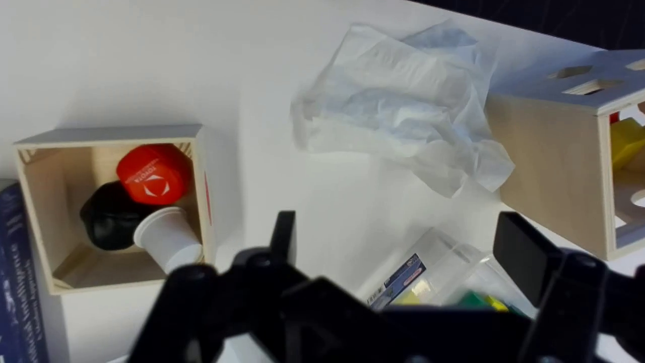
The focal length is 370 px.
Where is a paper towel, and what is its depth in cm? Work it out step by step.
Pixel: (398, 106)
Opposite edges: (291, 115), (483, 107)
Size in the image = sqrt((483 - 291)**2 + (115 - 107)**2) = 192 px
True size ~ 20.0 cm
Depth = focal length * true size / size in the image = 370 * 20.0 / 192 = 38.5 cm
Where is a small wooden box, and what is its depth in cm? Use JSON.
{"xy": [111, 137], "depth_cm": 30.9}
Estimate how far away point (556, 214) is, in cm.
36.2
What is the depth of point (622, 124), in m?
0.422
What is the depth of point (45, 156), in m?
0.305
